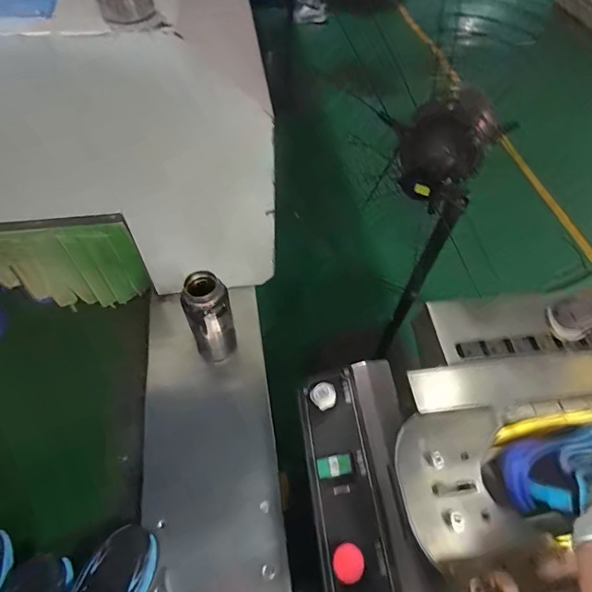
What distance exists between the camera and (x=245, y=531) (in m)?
0.703

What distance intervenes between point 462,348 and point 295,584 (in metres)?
0.704

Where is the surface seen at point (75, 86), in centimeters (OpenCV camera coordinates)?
(-33.3, -31.8, 61.2)

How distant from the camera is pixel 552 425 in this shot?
0.573 meters

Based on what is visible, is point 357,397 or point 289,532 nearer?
point 357,397

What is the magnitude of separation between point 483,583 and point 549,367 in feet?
1.107

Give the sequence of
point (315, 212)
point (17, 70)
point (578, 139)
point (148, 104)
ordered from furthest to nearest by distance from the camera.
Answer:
point (315, 212)
point (578, 139)
point (148, 104)
point (17, 70)

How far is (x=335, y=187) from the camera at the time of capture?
4.536ft

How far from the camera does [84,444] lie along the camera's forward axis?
1.554 m

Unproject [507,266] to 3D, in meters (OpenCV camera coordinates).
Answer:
(0.516, -0.072, 0.985)

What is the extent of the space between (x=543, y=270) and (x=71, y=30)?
1014 millimetres

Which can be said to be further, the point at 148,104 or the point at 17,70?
the point at 148,104

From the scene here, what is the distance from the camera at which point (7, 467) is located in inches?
57.91

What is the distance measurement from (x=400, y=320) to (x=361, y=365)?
1.944 feet

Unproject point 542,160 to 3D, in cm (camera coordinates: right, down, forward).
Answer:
(53.0, -29.2, 86.9)

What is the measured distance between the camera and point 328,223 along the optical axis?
1.386 m

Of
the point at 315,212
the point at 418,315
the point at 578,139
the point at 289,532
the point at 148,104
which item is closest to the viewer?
the point at 148,104

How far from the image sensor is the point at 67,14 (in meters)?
0.463

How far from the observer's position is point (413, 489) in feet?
1.603

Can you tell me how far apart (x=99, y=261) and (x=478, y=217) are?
0.821 metres

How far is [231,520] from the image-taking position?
2.358 ft

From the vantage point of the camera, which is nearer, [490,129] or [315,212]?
[490,129]

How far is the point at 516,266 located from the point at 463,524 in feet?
2.324
